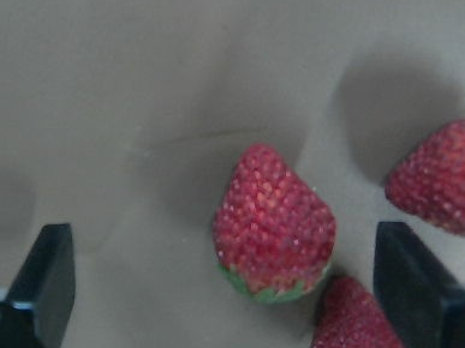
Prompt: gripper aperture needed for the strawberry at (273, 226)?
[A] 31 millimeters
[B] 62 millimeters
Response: [A] 31 millimeters

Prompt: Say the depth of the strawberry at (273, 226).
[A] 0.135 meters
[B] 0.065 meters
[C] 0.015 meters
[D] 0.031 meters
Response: [A] 0.135 meters

